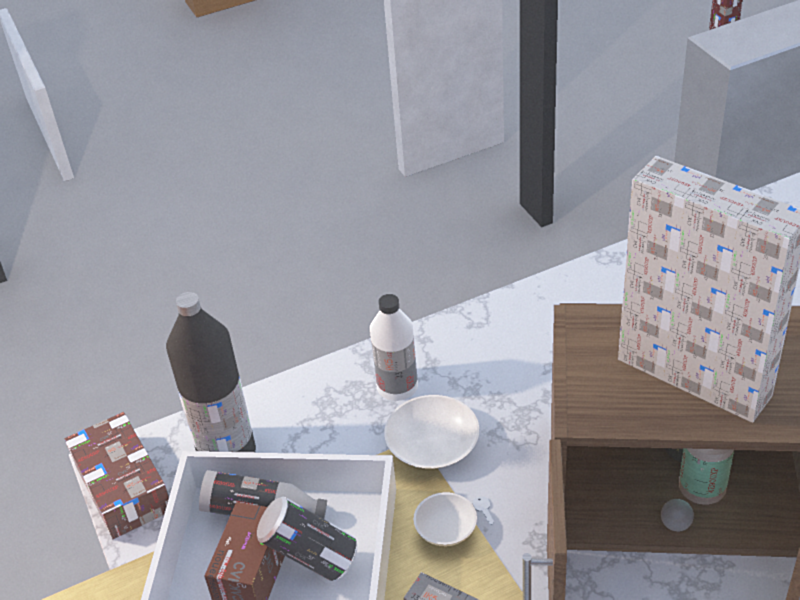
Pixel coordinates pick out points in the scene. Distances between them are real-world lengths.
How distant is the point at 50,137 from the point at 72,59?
2.552 feet

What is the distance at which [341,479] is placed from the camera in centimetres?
170.0

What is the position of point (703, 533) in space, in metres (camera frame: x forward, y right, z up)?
(1.611, 0.408, -0.314)

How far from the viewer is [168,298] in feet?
11.218

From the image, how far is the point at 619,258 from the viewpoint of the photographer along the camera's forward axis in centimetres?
204.6

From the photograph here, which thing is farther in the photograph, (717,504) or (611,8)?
(611,8)

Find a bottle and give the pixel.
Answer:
[250,492]

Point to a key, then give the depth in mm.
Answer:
(483, 507), 1682 mm

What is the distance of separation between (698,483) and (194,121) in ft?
9.225

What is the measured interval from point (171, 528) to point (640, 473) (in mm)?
655

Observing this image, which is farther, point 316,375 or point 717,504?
point 316,375

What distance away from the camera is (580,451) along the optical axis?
1.727 metres

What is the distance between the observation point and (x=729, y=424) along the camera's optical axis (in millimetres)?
1463

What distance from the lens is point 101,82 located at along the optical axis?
4283 millimetres

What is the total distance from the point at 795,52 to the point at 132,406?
1.843 m

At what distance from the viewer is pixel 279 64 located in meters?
4.288

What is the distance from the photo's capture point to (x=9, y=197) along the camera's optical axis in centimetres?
382.2

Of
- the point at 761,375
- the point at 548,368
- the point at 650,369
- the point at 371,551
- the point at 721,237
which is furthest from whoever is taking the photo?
the point at 548,368

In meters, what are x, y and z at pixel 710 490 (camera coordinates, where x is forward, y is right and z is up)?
(1.623, 0.420, -0.258)
